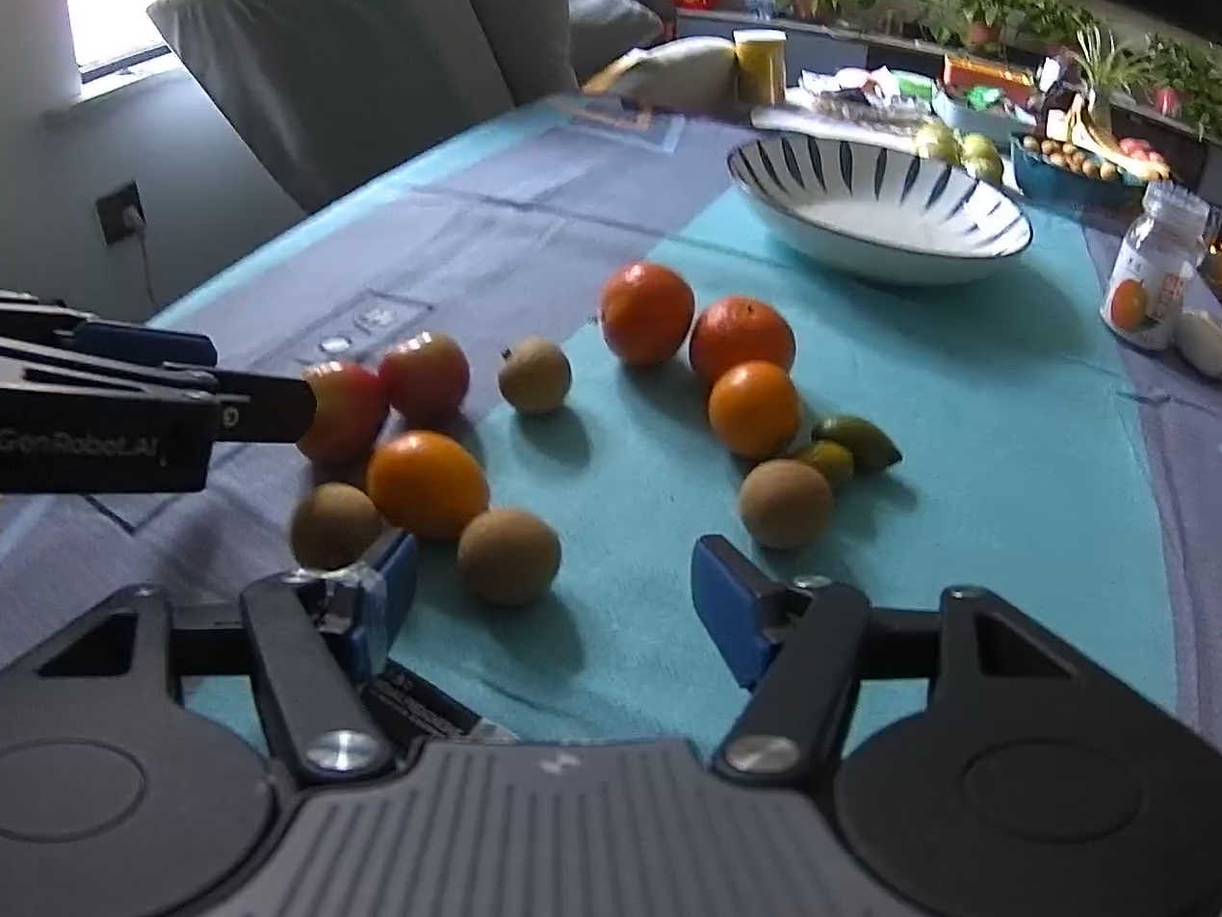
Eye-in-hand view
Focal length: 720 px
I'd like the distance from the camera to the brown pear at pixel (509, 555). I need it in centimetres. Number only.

17.7

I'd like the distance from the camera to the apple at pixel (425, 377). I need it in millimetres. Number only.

235

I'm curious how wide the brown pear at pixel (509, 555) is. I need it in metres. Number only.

0.027

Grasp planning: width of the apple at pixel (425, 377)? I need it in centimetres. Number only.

3.0

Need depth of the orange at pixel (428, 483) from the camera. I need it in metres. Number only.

0.193

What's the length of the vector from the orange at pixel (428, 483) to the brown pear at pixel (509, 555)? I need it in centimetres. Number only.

3.2

